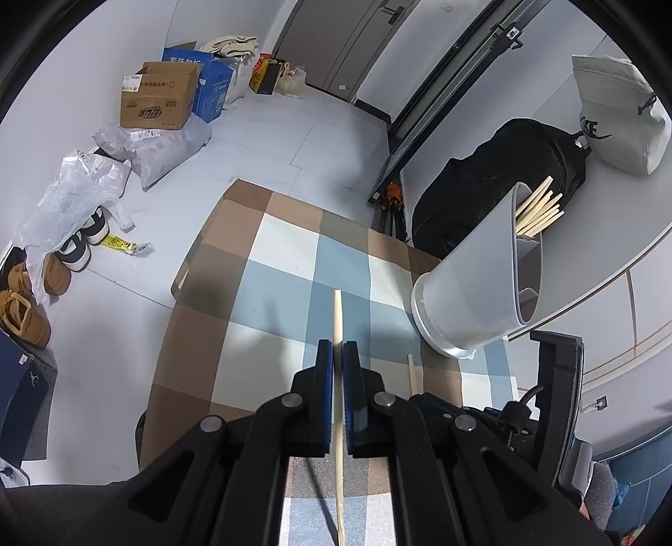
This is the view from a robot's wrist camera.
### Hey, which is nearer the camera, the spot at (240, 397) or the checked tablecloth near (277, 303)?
the spot at (240, 397)

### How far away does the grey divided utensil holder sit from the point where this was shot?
~208 mm

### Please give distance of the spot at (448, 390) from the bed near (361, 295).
I don't see a bed.

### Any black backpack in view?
yes

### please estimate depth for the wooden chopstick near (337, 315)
~131 mm

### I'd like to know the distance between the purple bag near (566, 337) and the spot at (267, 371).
I don't see the purple bag anywhere in the frame.

